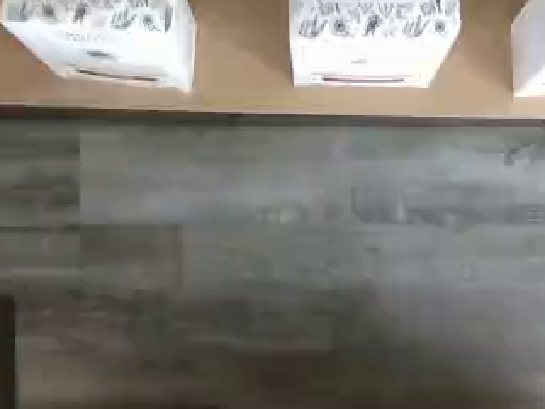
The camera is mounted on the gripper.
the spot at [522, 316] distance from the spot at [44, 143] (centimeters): 49.3
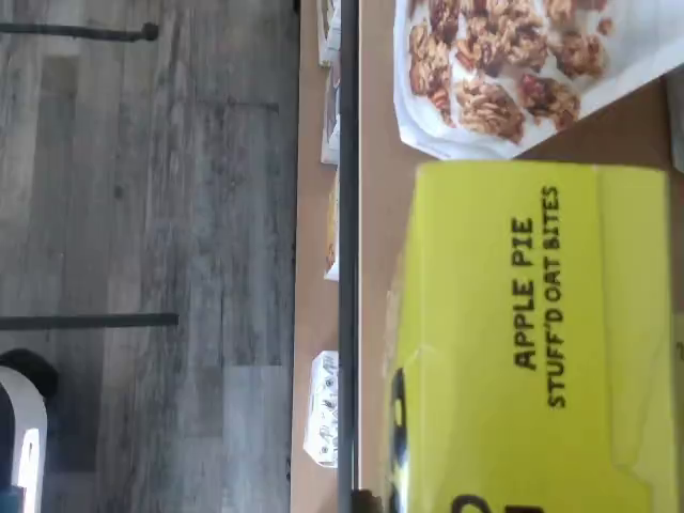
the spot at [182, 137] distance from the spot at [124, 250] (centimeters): 20.3
